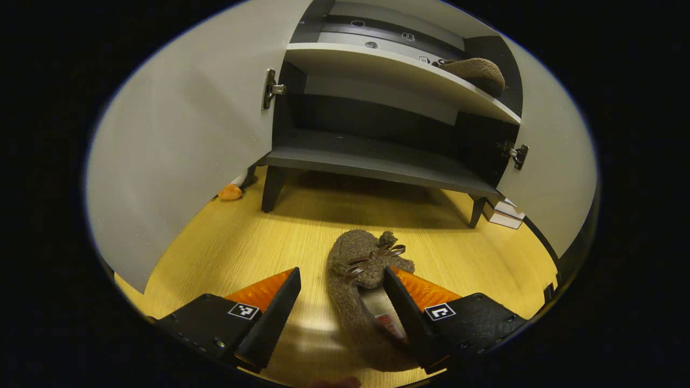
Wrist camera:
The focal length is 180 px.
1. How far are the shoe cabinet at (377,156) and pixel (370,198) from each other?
11.8 centimeters
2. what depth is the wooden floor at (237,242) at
22.8 centimeters
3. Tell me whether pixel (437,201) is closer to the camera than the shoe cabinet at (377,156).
no
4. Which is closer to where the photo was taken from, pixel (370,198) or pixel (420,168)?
pixel (420,168)
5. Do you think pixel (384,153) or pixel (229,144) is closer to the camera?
pixel (229,144)
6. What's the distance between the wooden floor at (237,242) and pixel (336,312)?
18.9 centimeters
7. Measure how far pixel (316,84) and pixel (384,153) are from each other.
27.4 centimeters
